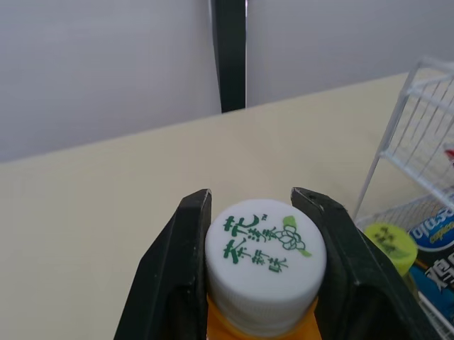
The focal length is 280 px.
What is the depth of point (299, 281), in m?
0.062
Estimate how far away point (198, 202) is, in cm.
8.2
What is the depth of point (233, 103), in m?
0.735
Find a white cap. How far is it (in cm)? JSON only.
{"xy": [265, 251], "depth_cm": 6.7}
